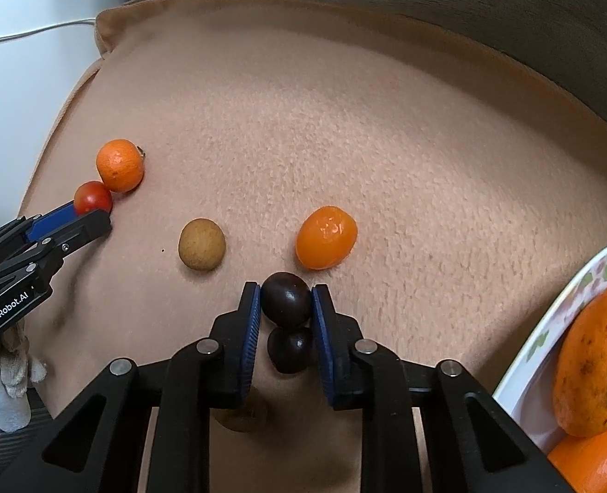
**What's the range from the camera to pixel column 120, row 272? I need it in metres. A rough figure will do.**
0.16 m

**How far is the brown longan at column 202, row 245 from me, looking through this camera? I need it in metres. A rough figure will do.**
0.13 m

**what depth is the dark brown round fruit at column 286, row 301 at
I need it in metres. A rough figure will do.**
0.12 m

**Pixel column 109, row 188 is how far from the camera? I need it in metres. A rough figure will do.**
0.16 m

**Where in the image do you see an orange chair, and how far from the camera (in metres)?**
no orange chair in this image

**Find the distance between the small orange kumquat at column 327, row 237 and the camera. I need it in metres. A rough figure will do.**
0.12 m

